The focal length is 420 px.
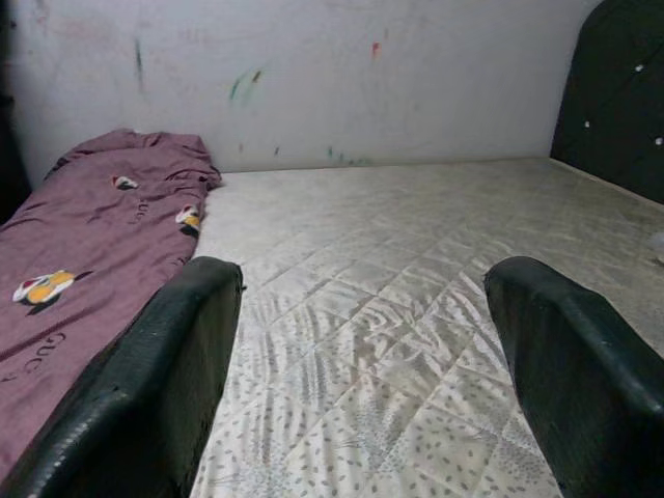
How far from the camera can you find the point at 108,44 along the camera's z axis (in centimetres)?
119.8

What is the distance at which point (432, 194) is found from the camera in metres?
1.216

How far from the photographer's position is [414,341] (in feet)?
2.134

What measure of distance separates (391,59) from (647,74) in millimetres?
714

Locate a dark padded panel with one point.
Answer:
[617,93]

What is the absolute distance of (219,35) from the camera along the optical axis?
123.6 centimetres

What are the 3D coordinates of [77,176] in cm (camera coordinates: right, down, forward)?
(-67.4, -17.6, 111.4)

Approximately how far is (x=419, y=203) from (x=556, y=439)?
3.634ft

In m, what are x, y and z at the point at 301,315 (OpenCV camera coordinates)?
(-0.052, 0.122, 0.709)

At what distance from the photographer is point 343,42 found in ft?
4.263

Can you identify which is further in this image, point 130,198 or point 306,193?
point 306,193

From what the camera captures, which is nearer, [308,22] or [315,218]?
[315,218]

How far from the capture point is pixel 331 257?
0.881 m

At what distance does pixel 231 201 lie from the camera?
1161 mm

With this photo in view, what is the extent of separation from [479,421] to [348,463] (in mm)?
173

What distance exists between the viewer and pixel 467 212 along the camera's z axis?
110.7cm

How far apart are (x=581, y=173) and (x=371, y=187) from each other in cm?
71.9

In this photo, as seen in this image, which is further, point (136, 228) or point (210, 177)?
point (210, 177)
